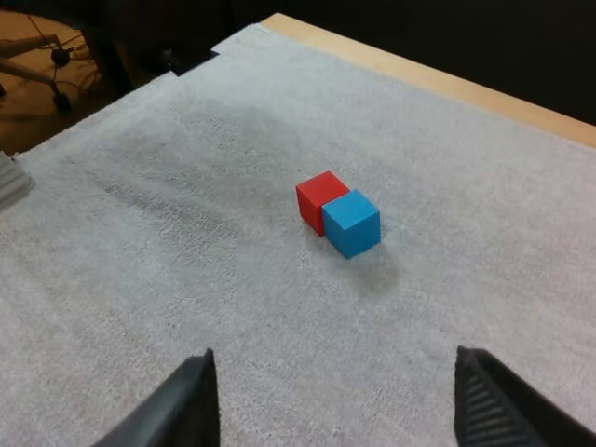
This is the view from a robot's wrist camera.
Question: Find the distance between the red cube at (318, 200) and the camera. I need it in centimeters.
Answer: Looks like 52.6 centimeters.

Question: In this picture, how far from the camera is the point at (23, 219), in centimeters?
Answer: 62.0 centimeters or so.

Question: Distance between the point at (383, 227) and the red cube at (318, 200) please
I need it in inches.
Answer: It's about 2.8 inches.

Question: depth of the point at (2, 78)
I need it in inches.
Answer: The point at (2, 78) sits about 90.9 inches away.

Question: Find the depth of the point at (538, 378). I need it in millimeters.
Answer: That's 423 millimeters.

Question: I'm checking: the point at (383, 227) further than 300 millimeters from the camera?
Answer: Yes

